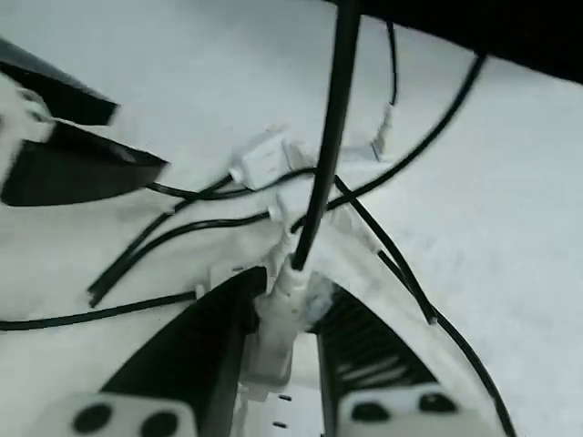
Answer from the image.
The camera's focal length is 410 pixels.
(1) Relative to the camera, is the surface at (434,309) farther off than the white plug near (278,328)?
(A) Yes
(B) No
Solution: A
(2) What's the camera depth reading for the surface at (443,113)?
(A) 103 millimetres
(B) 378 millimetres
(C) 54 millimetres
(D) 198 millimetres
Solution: B
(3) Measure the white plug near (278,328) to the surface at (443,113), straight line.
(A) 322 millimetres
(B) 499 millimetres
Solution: A
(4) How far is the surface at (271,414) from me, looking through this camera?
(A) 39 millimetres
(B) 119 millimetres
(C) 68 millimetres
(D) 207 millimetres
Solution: D
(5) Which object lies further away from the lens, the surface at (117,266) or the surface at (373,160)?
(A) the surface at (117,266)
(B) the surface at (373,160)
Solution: B
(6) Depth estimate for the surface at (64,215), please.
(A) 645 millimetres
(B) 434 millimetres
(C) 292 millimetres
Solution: C
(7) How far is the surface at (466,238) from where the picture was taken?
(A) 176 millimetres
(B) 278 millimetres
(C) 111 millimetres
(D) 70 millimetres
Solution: B
